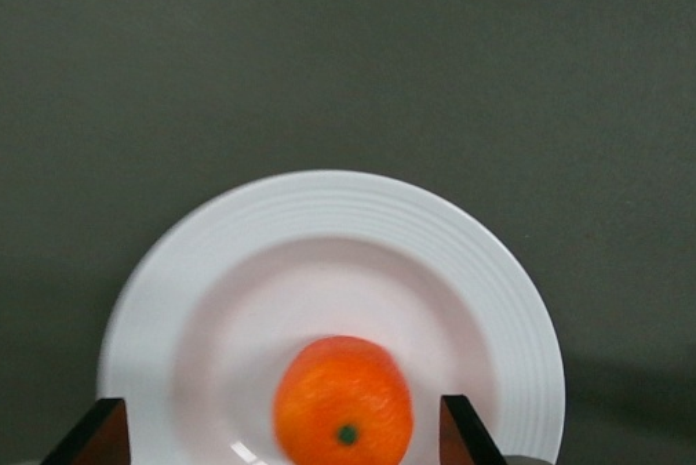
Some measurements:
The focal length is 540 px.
### If I wanted my jaws lined up with the plate near x=330, y=189, how far would I slide sideways? Use meters.
right 0.015m

### If I wanted my jaws lined up with the orange near x=343, y=413, how far would I slide sideways? Use meters.
right 0.021m

### The plate near x=330, y=189: how far above or below the gripper axis, as the wrist camera sees it? Use meters.
up 0.073m

### Is the orange near x=343, y=413 beyond where the jaws end up after a 0.03m advance along their pointing direction? True or false?
true

### How far is the plate near x=330, y=189 beyond where the jaws currently end, along the gripper axis? Use meters.
approx. 0.095m

